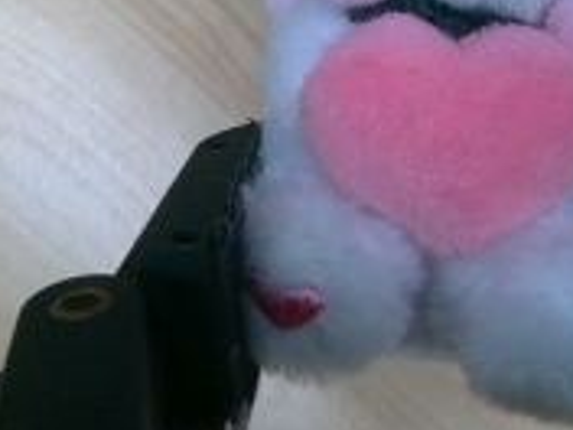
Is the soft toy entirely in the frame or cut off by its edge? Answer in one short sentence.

It is cut off by the edge of the frame.

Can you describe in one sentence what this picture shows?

A pale grey plush toy with a large pink heart on its front is next to a black gripper finger, above a light wood-grain surface.

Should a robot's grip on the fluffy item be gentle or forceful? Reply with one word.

Gentle

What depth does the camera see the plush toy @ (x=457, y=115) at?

Roughly 6.1 centimeters from the viewpoint.

